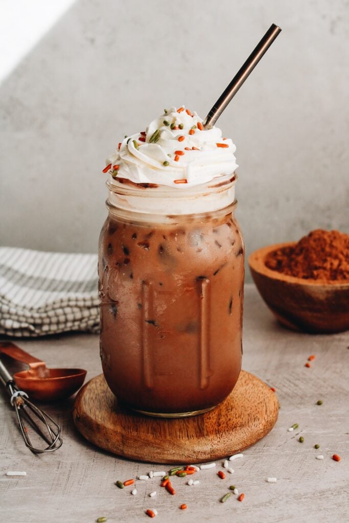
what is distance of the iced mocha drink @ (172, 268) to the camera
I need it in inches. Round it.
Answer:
approx. 21 in
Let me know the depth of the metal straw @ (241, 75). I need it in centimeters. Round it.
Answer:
approx. 56 cm
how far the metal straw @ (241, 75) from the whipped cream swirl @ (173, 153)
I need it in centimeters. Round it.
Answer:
approx. 6 cm
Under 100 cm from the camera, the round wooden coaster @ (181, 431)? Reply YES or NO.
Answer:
YES
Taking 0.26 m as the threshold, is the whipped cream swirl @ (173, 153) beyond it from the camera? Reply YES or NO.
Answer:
YES
